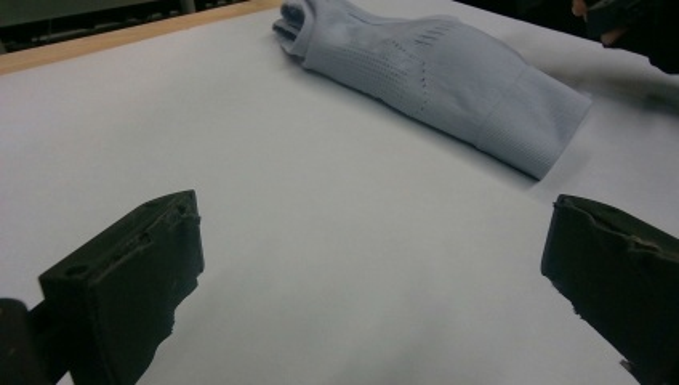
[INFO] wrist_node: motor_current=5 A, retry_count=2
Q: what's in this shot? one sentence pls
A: A rolled or folded blue-grey knit fabric item lies on a white surface, with two dark gripper jaws in the foreground.
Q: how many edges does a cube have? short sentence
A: A cube has 12 edges.
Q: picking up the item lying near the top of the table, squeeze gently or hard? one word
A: Gently
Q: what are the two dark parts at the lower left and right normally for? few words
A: Gripping and holding objects
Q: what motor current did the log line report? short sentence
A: The log reported a motor current of 5 A.
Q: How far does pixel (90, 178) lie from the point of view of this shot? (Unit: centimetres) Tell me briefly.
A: Somewhere near 22.1 centimetres.
